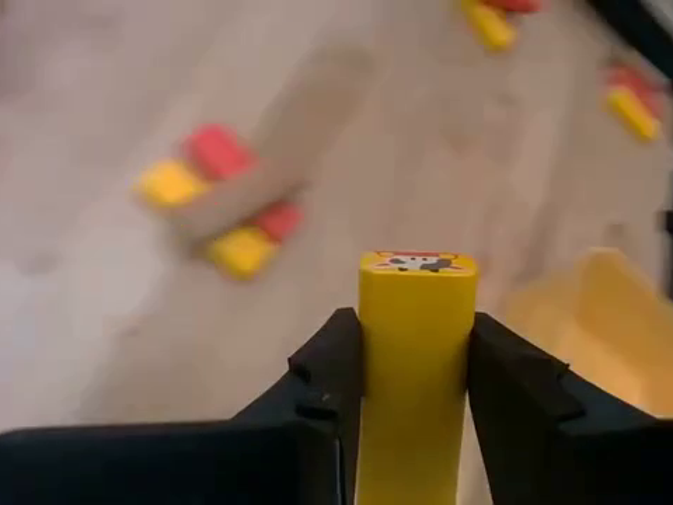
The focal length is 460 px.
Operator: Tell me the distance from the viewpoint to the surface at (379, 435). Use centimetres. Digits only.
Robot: 9.6
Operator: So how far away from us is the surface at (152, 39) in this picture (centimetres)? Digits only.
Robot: 27.9
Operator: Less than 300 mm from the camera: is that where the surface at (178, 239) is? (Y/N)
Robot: Y
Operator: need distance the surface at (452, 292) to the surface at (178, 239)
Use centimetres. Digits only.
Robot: 20.3
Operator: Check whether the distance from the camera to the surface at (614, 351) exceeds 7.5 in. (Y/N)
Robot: Y
